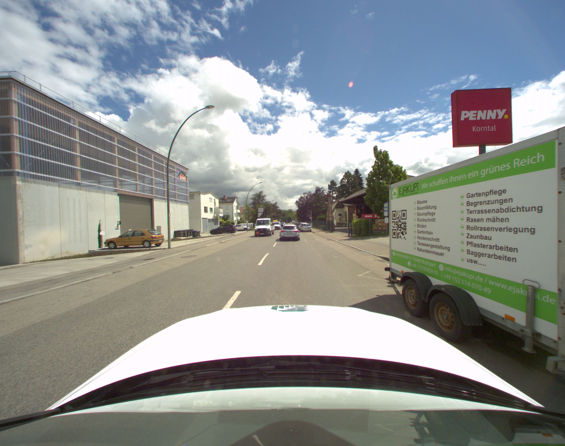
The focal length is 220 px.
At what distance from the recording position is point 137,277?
7.10 m

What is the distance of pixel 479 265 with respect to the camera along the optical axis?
8.34 feet

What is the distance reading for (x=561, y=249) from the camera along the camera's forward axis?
5.85 ft

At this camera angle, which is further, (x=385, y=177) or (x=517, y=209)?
(x=385, y=177)

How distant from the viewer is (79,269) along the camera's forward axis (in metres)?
9.50

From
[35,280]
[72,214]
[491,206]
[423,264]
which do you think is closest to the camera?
[491,206]

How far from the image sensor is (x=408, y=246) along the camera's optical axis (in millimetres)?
4014

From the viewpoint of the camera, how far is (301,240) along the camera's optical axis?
66.3 feet

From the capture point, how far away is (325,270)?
7190 millimetres

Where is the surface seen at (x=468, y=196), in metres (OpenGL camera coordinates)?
(2.30, 0.32, -2.68)

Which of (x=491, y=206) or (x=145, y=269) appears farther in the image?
(x=145, y=269)

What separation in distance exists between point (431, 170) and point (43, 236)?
2468 cm

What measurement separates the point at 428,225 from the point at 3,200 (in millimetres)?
24761

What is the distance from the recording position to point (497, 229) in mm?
2322

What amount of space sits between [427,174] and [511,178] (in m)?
1.31

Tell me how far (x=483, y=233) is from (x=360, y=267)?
5.27 m

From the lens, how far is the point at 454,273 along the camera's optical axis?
2.93 m

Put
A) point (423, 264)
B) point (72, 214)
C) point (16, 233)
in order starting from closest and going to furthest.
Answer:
point (423, 264) → point (16, 233) → point (72, 214)

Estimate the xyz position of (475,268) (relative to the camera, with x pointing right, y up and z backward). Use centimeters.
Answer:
(231, -54, -260)

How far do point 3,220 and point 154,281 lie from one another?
18117mm

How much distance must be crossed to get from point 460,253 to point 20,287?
1062 cm

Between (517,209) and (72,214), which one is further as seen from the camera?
(72,214)

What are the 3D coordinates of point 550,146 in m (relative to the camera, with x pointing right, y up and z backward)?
(2.30, 0.65, -1.85)
